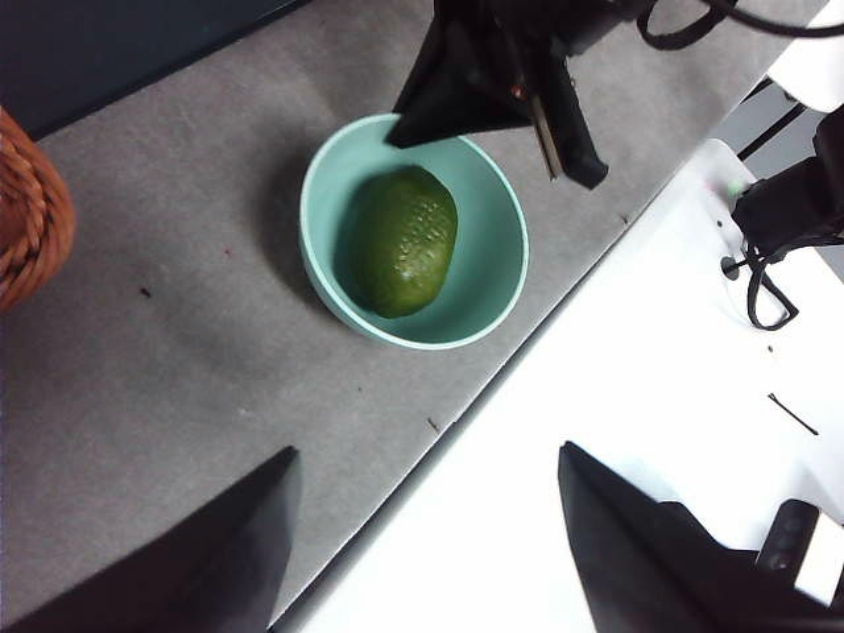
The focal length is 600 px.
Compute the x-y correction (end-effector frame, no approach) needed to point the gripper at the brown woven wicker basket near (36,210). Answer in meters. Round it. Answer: That's 0.14 metres left and 0.03 metres up.
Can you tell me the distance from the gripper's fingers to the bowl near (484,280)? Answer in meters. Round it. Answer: The fingertips are 0.21 metres from the bowl near (484,280).
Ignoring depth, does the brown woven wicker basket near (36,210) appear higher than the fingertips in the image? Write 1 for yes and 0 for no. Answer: 1.
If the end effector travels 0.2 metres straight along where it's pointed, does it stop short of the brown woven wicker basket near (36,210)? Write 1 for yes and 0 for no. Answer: 0
